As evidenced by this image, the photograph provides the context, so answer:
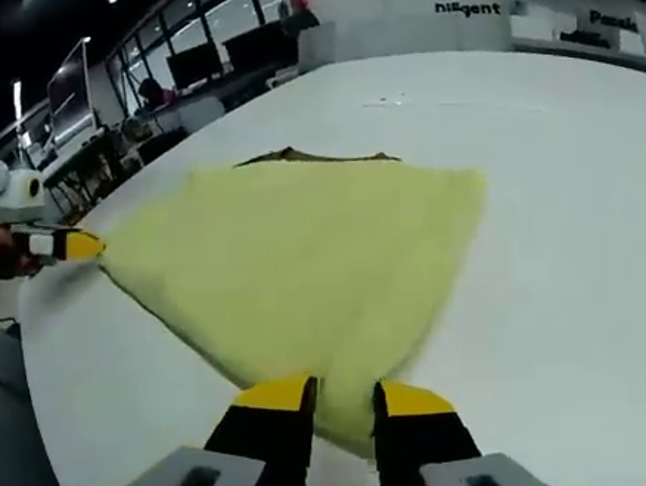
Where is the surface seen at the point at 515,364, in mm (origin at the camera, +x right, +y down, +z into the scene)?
(82, 53, 108)

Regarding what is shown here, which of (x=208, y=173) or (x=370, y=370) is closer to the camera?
(x=370, y=370)

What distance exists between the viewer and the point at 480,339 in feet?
0.408

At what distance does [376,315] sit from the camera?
0.463 feet

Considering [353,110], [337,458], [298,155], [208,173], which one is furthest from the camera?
[353,110]

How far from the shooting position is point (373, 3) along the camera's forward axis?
6.143 ft

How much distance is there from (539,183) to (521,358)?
0.150m

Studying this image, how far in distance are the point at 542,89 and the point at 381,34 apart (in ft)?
2.575

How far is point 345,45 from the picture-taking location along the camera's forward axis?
204.1 cm

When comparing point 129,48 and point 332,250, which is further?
point 129,48

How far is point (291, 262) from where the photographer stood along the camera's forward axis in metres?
0.189

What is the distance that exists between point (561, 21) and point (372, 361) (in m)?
2.334

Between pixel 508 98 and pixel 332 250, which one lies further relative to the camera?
pixel 508 98

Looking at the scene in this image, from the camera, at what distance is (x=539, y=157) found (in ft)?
0.725

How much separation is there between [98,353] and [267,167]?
0.250 meters

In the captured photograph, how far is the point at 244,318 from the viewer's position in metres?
0.166

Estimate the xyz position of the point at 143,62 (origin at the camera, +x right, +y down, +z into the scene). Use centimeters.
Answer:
(-334.9, -327.1, 432.8)

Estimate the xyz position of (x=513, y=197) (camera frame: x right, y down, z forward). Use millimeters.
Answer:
(136, -32, 191)

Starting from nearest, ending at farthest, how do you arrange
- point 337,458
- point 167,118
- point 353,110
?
point 337,458, point 353,110, point 167,118

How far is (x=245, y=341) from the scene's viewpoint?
153 millimetres

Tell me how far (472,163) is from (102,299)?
0.361 m

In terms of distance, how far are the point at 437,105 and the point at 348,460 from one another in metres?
0.417

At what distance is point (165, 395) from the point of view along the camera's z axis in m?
0.145
